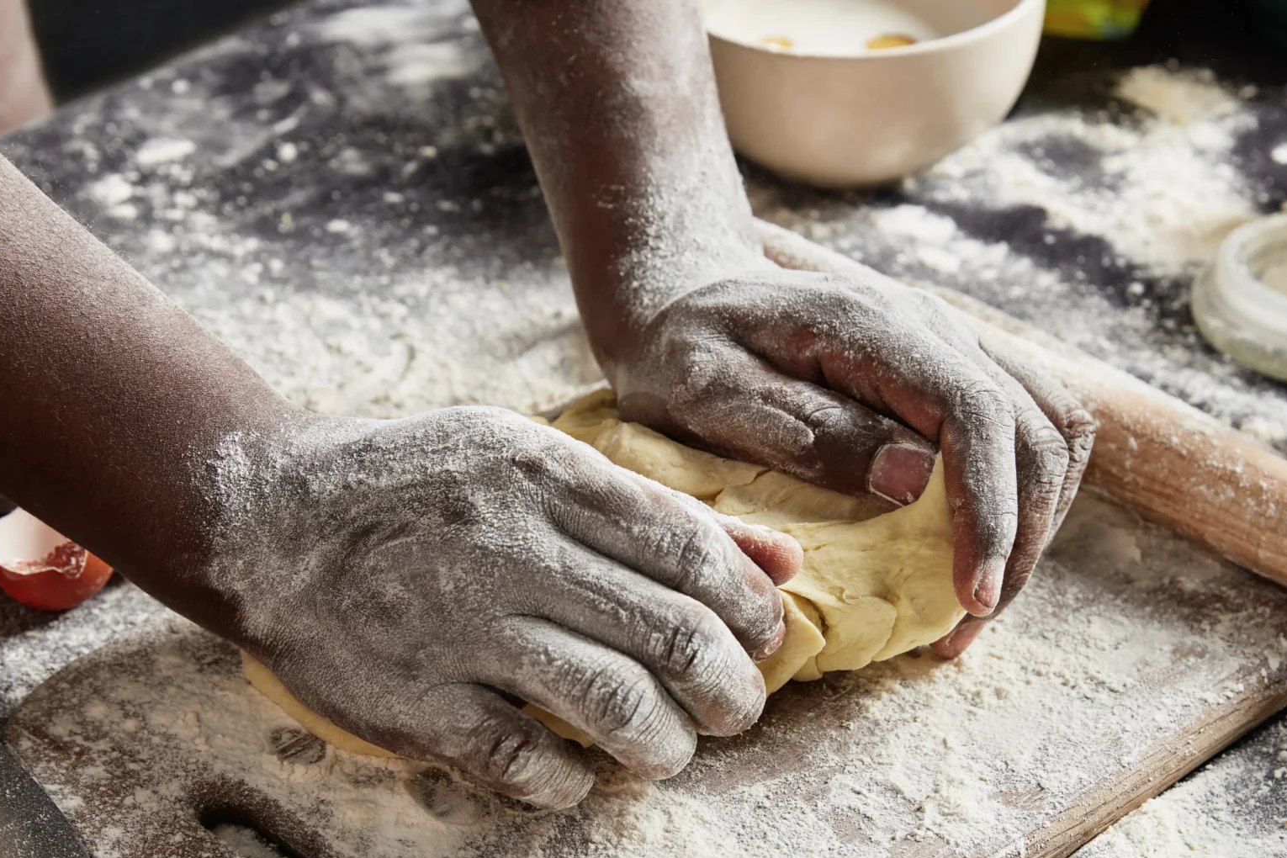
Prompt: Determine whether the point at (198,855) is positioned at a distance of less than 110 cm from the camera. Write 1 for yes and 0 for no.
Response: 1

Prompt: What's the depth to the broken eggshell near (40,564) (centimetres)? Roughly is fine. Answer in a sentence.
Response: The estimated depth of the broken eggshell near (40,564) from the camera is 80 cm.

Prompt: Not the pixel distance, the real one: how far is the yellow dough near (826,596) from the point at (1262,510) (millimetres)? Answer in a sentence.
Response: Measured point to point, the yellow dough near (826,596) and the point at (1262,510) are 152 mm apart.

